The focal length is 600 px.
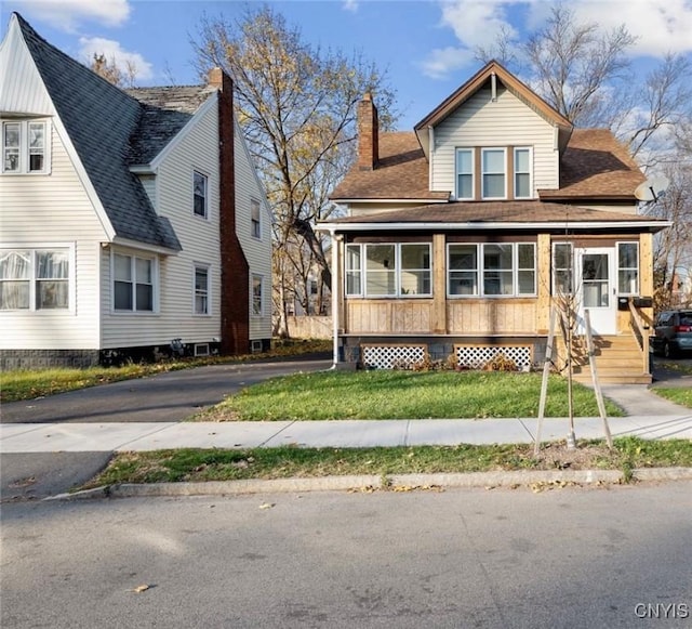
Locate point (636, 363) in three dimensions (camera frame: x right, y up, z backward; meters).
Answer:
(6.83, -1.14, -14.14)

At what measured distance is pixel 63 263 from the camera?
54.0 ft

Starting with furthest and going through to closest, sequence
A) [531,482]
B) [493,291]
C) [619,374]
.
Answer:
[493,291]
[619,374]
[531,482]

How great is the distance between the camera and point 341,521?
5367 mm

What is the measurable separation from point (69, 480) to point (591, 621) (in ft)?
18.2

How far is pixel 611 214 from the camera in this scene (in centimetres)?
1585

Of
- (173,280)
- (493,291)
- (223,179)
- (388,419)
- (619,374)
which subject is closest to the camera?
(388,419)

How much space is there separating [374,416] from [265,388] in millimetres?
3679

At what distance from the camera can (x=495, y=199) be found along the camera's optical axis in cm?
1825

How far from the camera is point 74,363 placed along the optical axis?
53.2 feet

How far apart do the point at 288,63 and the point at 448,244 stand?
1803cm

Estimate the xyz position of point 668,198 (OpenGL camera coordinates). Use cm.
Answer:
(2100, 753, -3909)

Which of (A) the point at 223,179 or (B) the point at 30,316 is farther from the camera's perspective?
(A) the point at 223,179

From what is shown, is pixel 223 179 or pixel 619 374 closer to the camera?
pixel 619 374

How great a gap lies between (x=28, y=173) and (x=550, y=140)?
49.1 feet

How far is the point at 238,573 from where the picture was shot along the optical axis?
432 centimetres

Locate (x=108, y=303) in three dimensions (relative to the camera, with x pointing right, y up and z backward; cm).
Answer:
(-655, 30, -1659)

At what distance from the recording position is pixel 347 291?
53.6 feet

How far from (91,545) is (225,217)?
1938cm

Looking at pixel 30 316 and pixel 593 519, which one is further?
pixel 30 316

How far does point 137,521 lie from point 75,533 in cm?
53

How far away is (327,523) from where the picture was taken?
5.32m

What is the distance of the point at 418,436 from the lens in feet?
26.6
